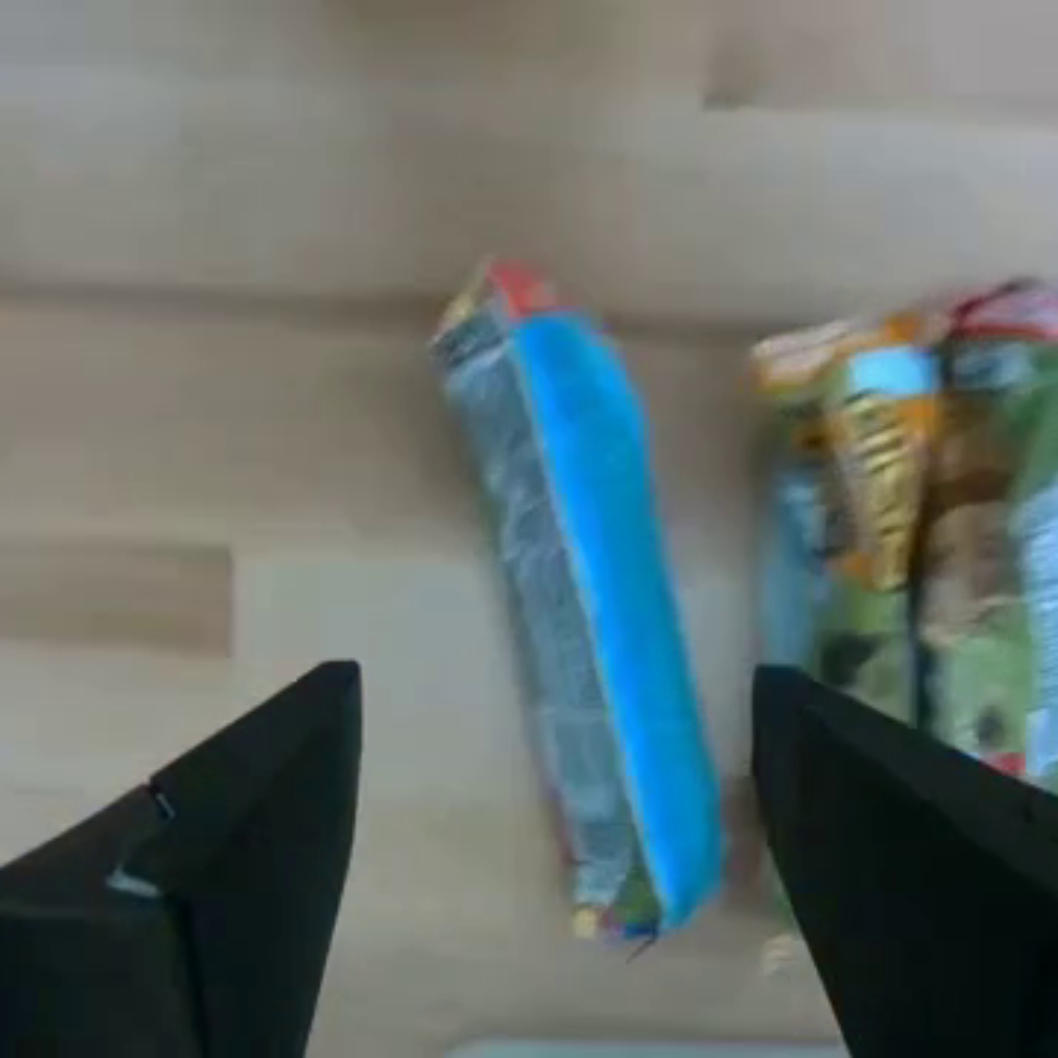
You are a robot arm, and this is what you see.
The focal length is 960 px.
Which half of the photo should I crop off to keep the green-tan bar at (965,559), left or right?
Left.
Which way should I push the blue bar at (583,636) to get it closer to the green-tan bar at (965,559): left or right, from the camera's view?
Right.
